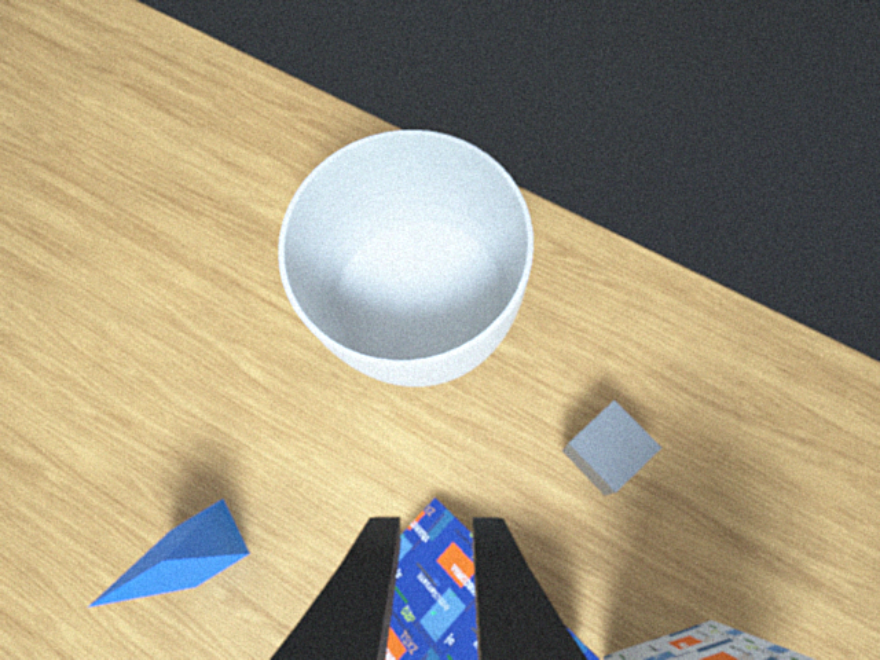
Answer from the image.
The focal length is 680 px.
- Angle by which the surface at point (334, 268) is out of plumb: 12°
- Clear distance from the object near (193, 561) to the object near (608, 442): 0.266 meters
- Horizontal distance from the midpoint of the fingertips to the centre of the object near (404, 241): 0.203 meters
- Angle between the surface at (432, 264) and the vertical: 90°
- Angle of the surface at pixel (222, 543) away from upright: 0°
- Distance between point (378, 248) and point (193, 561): 0.303 meters
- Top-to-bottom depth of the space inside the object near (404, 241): 0.125 meters
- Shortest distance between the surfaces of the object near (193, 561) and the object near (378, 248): 0.152 meters
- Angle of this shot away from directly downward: 17°
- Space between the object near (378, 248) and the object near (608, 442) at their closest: 0.090 meters
